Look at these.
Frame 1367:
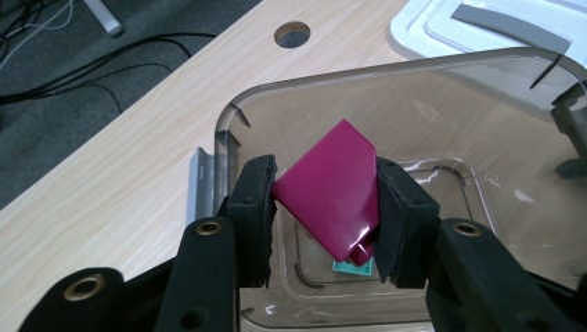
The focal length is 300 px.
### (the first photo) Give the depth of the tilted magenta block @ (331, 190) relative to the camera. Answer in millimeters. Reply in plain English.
Seen from the camera, the tilted magenta block @ (331, 190) lies at a depth of 96 mm.

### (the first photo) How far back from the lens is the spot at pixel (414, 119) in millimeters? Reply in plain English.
The spot at pixel (414, 119) appears at a camera distance of 253 mm.

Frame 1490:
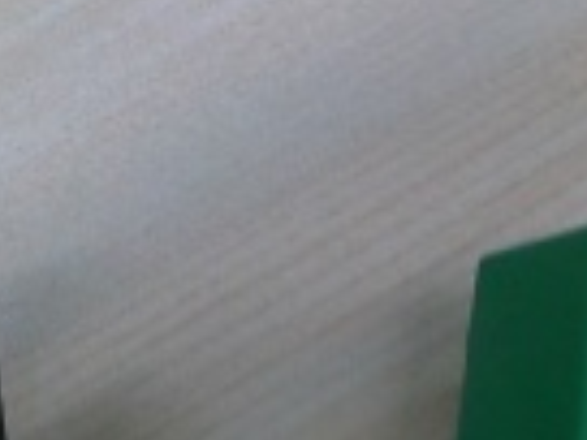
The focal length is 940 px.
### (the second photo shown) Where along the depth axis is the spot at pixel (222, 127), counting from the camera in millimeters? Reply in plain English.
The spot at pixel (222, 127) is at a depth of 117 mm.

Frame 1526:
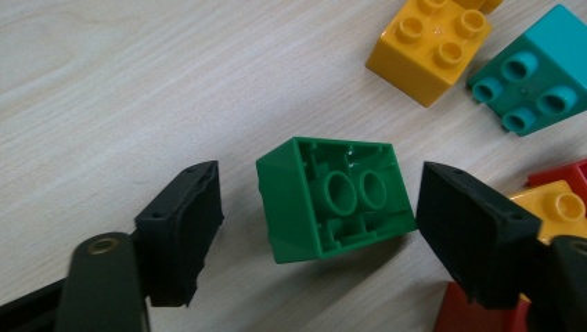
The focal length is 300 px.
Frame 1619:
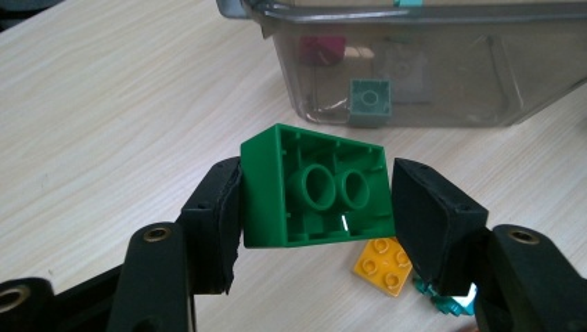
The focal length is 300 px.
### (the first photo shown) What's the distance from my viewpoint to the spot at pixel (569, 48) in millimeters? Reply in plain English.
The range from the camera to the spot at pixel (569, 48) is 332 mm.

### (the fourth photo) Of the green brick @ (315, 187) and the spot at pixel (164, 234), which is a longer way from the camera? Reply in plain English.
Seen from the camera, of the green brick @ (315, 187) and the spot at pixel (164, 234) the further one is the green brick @ (315, 187).

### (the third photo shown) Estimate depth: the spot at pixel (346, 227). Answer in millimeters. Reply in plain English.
Relative to the camera, the spot at pixel (346, 227) sits at a depth of 80 mm.

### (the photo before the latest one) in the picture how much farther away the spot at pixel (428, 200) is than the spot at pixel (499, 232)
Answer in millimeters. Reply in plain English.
The depth of the spot at pixel (428, 200) exceeds that of the spot at pixel (499, 232) by 24 mm.

